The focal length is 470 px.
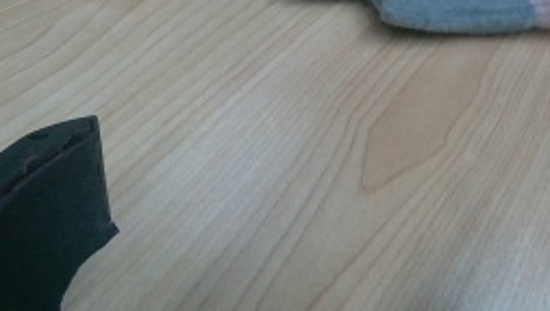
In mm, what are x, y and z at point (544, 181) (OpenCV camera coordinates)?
(84, 8, 144)

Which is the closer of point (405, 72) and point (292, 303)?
point (292, 303)

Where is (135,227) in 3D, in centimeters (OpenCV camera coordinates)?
(-3.7, 1.9, 13.0)

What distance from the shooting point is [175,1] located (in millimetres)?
191

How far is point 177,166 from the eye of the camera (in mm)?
142

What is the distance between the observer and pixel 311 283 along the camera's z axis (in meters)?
0.122

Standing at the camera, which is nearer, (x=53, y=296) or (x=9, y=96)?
(x=53, y=296)

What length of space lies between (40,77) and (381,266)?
0.127m

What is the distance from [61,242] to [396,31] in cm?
15.0

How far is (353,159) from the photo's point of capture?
14.7 centimetres

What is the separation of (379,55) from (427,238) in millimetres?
76

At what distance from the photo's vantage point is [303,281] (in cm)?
12.3

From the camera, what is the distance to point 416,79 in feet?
0.555

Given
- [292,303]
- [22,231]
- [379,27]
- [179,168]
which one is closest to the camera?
[22,231]

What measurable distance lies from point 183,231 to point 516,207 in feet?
0.317

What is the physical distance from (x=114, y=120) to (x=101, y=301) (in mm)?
58

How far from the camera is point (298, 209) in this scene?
0.135 m

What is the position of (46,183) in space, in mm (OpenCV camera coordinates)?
(-35, 4, 74)

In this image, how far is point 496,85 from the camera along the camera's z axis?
0.555ft

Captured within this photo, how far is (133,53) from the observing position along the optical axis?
0.171 meters

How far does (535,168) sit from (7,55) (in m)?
0.183

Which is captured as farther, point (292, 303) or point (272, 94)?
point (272, 94)

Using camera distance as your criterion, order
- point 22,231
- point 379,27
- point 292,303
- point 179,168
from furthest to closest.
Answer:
point 379,27 > point 179,168 > point 292,303 > point 22,231
